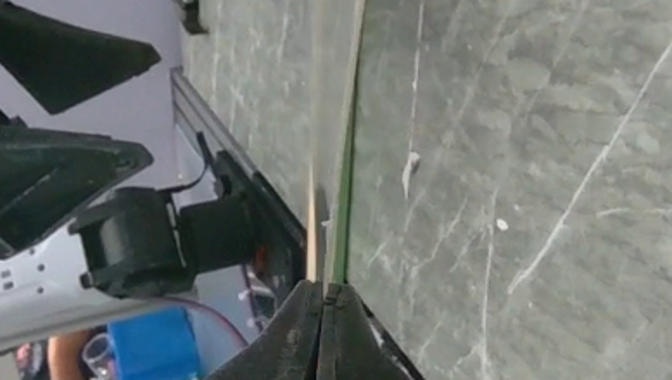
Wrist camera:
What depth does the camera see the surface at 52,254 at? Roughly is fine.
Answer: roughly 614 mm
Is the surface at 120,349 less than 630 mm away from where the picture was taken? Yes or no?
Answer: no
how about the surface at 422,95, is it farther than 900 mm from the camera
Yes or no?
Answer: no
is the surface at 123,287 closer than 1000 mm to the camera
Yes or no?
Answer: yes
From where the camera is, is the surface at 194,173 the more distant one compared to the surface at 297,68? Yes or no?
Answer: yes
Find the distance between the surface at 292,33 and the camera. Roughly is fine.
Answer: roughly 534 mm
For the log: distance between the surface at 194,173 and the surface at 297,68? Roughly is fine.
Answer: roughly 362 mm
